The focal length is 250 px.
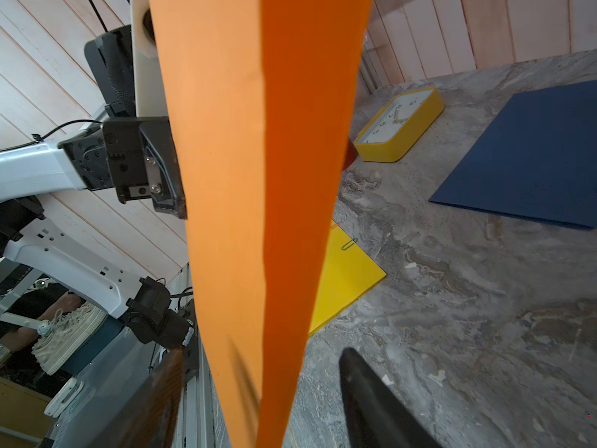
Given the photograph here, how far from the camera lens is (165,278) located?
778mm

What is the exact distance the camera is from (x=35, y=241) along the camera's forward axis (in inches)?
12.32

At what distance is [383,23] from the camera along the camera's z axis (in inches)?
24.98

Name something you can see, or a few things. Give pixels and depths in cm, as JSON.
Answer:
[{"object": "dark blue document", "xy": [547, 155], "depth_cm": 33.2}, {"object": "green paperclip", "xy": [349, 245], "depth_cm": 41.7}]

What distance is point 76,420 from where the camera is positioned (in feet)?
1.823

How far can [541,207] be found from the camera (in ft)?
0.975

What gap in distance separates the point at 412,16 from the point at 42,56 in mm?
823

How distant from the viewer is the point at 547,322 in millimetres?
237

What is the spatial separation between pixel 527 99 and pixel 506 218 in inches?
8.17

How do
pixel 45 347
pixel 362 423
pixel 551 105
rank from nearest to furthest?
pixel 362 423, pixel 551 105, pixel 45 347

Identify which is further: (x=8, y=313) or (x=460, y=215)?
(x=8, y=313)

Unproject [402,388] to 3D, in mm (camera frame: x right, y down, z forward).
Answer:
(96, 146, 257)

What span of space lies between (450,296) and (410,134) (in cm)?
29.6

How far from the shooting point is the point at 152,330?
42.0cm

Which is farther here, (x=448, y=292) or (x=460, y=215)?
(x=460, y=215)

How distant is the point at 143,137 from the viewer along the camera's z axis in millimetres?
174

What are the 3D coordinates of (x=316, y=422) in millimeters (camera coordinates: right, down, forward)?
(17, 199, 277)

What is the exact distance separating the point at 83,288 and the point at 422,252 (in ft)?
1.656
